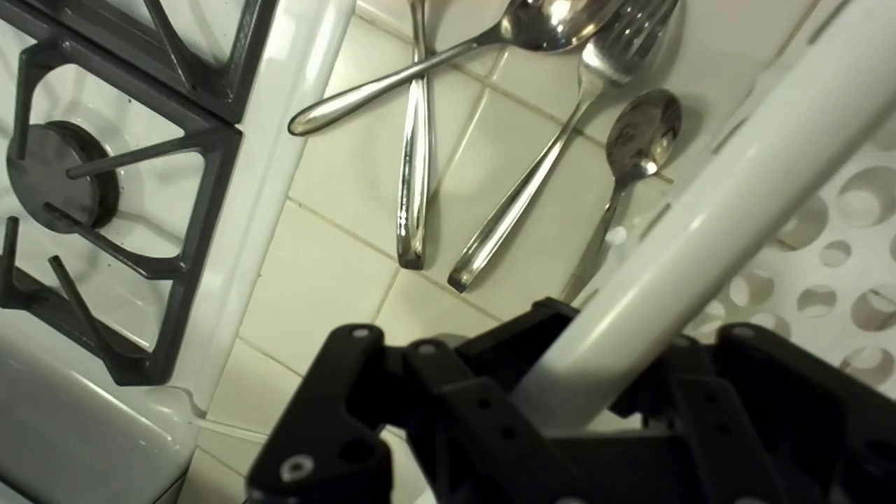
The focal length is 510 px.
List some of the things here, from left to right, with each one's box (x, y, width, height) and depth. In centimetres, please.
1. white gas stove: [0, 0, 354, 503]; 37.0 cm
2. metal spoon: [288, 0, 335, 136]; 23.4 cm
3. metal spoon: [396, 0, 36, 270]; 28.7 cm
4. metal fork: [448, 0, 230, 293]; 23.1 cm
5. metal spoon: [561, 88, 121, 214]; 23.2 cm
6. white perforated plastic basket: [685, 0, 211, 398]; 23.9 cm

